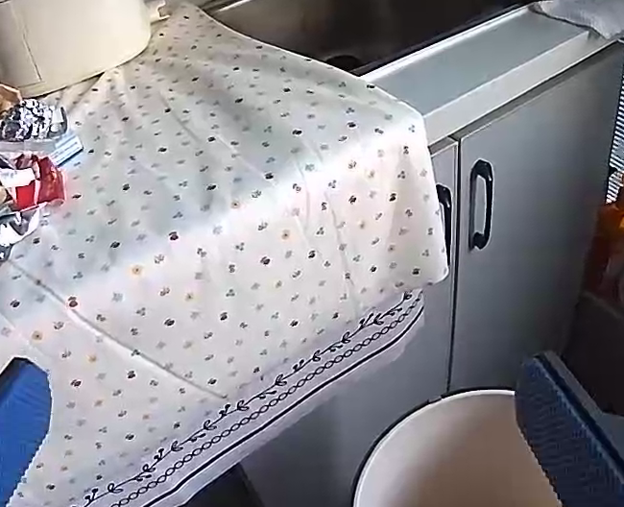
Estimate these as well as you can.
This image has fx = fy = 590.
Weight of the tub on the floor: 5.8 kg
### Need the farther of point (340, 286) and point (574, 122) from the camera.
Point (574, 122).

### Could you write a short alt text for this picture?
Two blue gripper fingers in front of a table with a floral-patterned cloth, beside a sink and grey cabinets.

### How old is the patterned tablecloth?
I can't tell the tablecloth's age from a photo.

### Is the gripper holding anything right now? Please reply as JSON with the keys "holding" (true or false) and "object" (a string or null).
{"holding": false, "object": null}

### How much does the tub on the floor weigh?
The tub on the floor weighs 5.8 kg.

